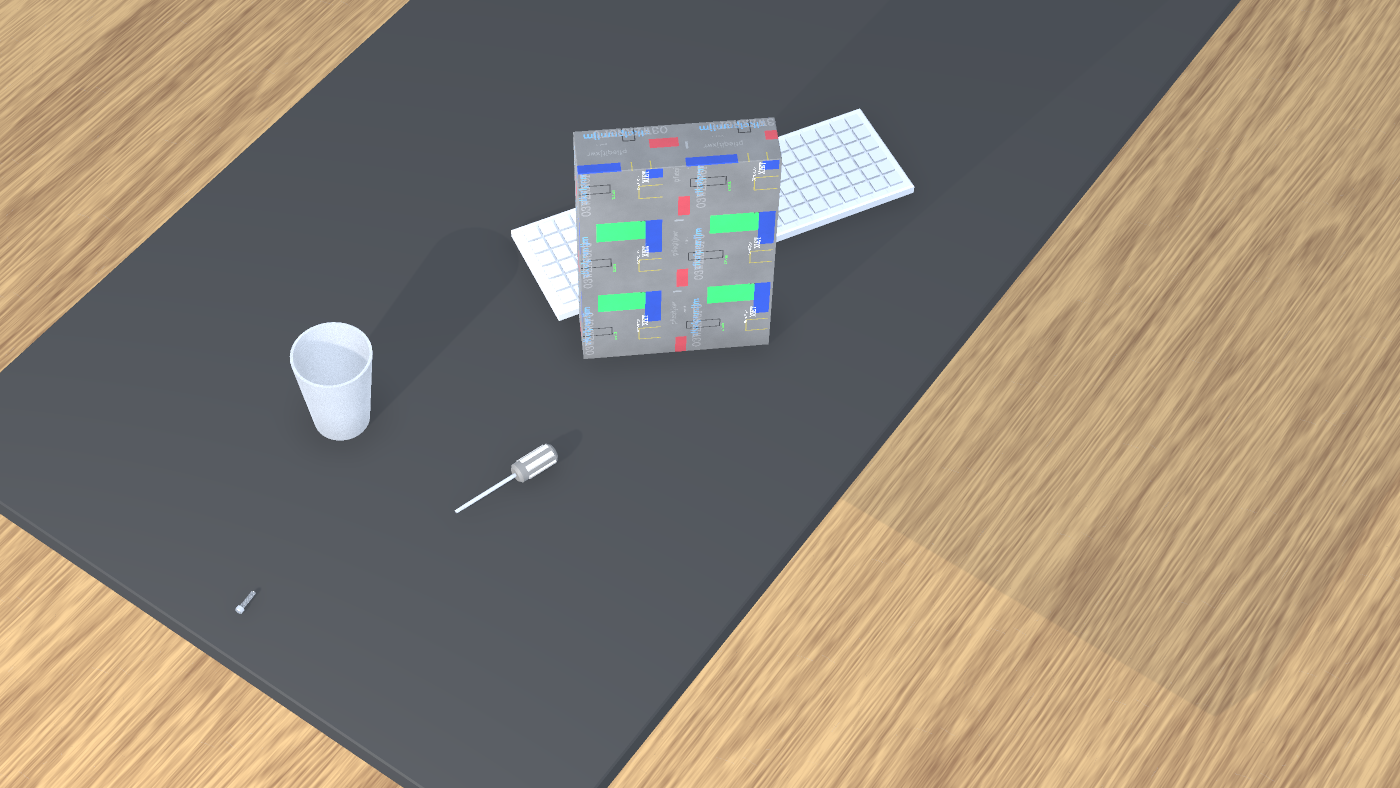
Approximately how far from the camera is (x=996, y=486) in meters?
3.301

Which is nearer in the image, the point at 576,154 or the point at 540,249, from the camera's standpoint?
the point at 576,154

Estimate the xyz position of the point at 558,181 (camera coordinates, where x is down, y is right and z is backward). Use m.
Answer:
(-0.238, -0.159, -2.679)

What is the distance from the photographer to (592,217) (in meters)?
2.347

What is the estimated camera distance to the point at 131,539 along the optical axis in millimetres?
2391

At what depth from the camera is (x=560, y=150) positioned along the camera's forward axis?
2706 millimetres

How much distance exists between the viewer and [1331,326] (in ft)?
11.410

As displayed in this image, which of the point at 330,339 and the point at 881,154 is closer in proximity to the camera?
the point at 330,339

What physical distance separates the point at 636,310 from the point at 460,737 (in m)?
0.490

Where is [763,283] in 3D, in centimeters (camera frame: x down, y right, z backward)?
(-11.4, 6.6, -246.4)

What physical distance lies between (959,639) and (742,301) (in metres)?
0.848

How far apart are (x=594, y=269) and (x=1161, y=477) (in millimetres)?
1197

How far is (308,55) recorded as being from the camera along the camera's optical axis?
147.69 inches

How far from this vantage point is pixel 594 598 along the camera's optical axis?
236.2 centimetres

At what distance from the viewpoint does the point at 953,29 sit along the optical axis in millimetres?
2831

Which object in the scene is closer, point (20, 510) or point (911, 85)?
point (20, 510)

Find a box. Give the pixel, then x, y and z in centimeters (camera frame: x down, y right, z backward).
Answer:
(676, 236), at (-15.7, -2.3, -238.6)

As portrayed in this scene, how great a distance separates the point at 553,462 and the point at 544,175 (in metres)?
0.399
